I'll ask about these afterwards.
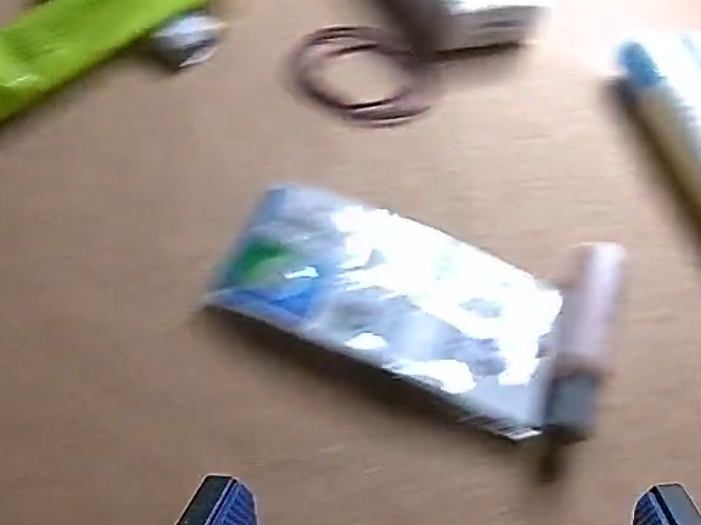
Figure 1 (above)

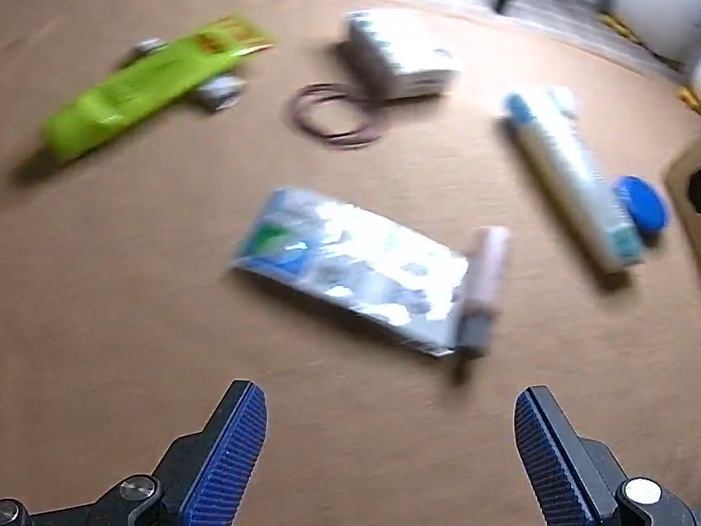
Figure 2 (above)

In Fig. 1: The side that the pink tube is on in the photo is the right.
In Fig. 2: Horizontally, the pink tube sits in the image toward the right.
